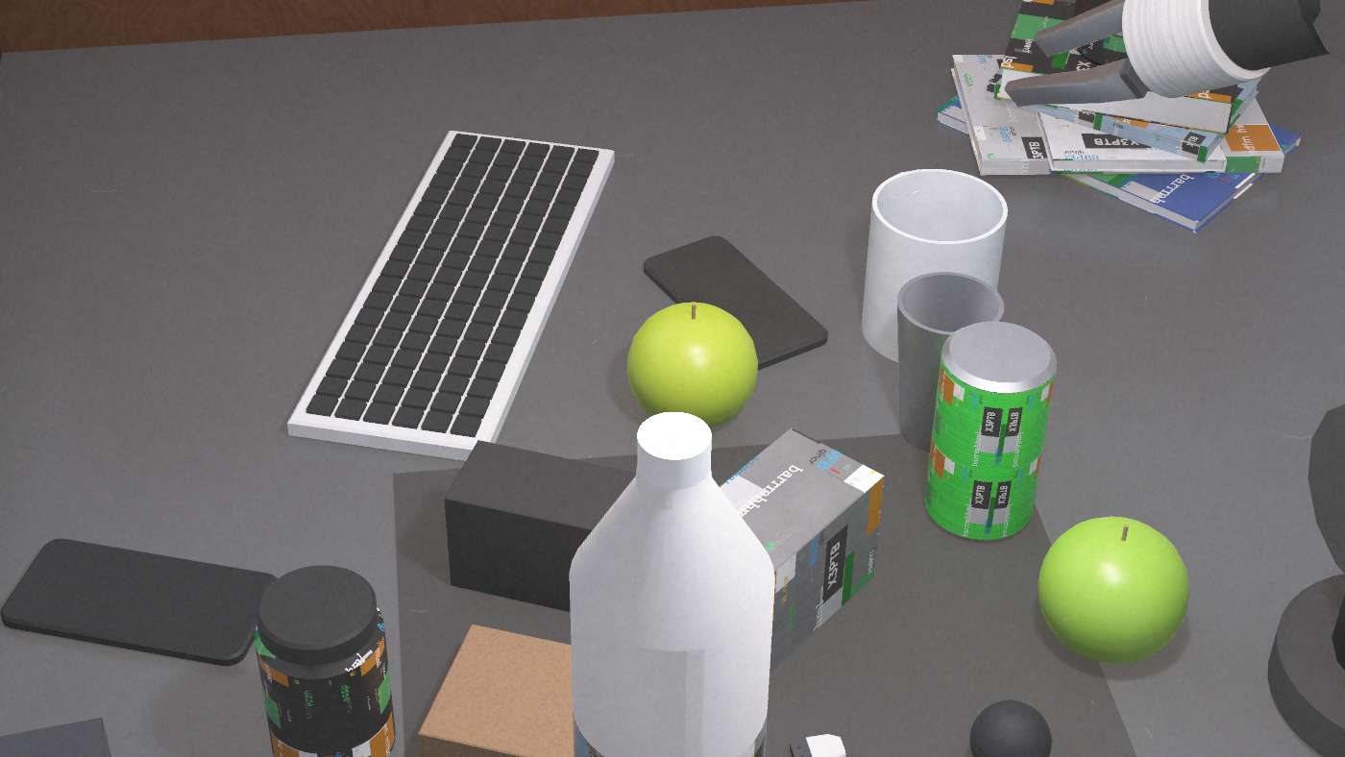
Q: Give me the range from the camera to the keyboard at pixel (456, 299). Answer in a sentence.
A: The keyboard at pixel (456, 299) lies at roughly 1.40 m from the camera.
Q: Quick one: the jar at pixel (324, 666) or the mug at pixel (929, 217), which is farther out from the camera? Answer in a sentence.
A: Between the mug at pixel (929, 217) and the jar at pixel (324, 666), the object deeper in the scene is the mug.
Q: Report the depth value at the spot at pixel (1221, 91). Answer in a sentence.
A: The distance between the camera and the spot at pixel (1221, 91) comes out to 1.51 m.
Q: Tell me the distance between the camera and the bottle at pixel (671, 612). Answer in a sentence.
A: Along the camera's viewing axis, the bottle at pixel (671, 612) is 0.84 m out.
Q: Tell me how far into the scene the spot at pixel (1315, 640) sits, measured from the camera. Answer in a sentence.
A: Looking through the camera, the spot at pixel (1315, 640) is about 1.13 m away.
